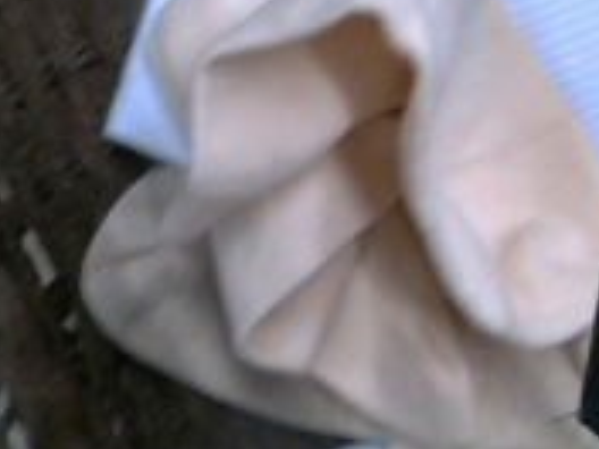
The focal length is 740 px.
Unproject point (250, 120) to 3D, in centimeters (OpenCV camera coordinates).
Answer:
(-1.1, -2.2, 15.5)

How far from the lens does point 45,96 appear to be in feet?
0.657

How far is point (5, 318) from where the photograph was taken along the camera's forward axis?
0.157m

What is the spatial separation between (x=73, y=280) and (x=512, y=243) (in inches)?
4.42

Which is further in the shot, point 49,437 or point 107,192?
point 107,192

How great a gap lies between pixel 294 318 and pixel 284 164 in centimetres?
3.2

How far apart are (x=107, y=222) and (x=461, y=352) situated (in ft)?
0.310

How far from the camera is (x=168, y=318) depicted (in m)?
0.192

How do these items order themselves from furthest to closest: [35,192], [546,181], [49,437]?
[35,192], [546,181], [49,437]

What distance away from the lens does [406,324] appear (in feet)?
0.570

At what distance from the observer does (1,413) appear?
0.471 feet

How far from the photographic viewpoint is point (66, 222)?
0.650ft

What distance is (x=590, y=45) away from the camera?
0.610ft

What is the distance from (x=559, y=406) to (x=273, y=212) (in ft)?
0.265

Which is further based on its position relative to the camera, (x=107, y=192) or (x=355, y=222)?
(x=107, y=192)

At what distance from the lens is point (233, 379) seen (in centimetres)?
19.1

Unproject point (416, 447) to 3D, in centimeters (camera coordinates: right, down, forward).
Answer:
(2.8, 5.5, 18.5)
